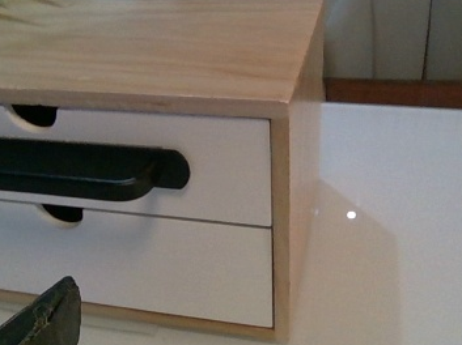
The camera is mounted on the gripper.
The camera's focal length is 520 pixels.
What's the along-axis gap between the gripper tips and the drawer near (227, 152) in inches? Format: JSON
=> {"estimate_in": 8.5}
Determine the left-right offset of the drawer near (227, 152) from the fingertips. In inches, please. Format: JSON Positive means right.
=> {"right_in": -0.9}
